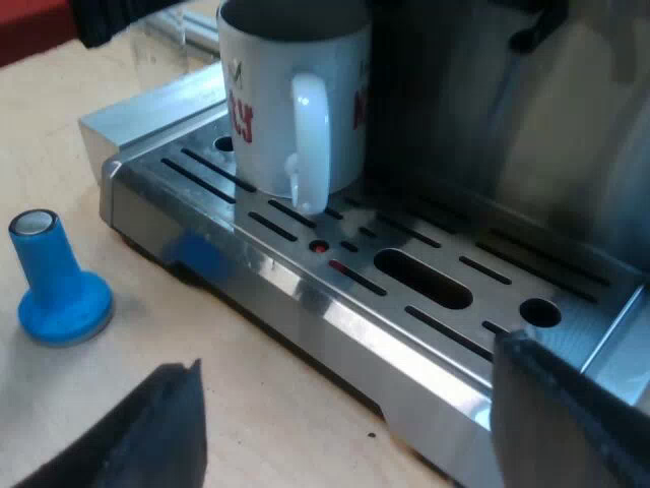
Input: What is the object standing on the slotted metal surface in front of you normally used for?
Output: Holding hot drinks
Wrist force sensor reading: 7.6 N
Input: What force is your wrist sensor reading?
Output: 7.6 N
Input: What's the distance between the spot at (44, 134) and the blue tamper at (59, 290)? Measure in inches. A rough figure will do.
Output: 9
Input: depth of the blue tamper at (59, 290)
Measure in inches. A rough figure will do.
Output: 13
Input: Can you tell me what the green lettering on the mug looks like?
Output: The large lettering visible on the mug is red, not green.
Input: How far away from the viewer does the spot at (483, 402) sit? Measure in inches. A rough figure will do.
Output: 10
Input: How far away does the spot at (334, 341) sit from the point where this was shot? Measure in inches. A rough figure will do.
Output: 12
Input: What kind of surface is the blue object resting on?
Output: A light wooden surface
